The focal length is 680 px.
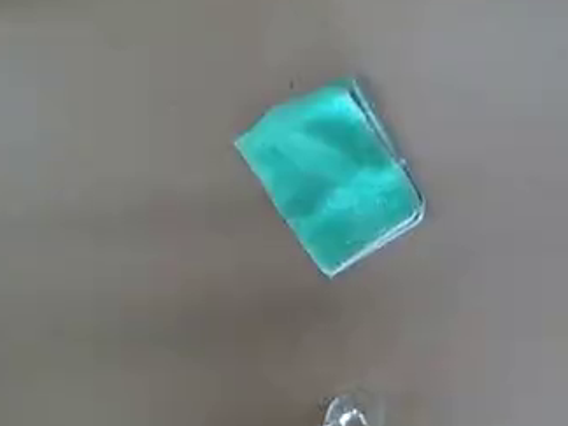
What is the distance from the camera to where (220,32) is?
60.1 cm

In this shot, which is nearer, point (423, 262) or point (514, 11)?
point (514, 11)

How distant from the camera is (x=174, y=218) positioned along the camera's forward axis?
0.634 meters

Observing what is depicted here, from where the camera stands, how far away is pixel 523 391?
1.962 ft

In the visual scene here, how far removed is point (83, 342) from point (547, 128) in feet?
1.544

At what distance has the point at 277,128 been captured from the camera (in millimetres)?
581

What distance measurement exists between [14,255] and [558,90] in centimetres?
51.6

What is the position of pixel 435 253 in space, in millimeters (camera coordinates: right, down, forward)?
(136, 36, 594)

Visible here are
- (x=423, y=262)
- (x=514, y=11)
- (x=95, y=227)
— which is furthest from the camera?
(x=95, y=227)

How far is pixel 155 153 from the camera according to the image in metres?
0.629

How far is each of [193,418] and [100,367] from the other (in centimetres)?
10.1

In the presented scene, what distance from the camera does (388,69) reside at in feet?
1.896

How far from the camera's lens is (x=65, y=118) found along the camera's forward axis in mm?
640

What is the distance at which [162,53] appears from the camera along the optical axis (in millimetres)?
614

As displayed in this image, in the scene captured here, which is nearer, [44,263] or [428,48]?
[428,48]

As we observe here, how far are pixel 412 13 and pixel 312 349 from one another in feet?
1.026

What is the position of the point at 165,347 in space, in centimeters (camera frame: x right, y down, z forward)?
(-10.9, 12.7, 65.6)
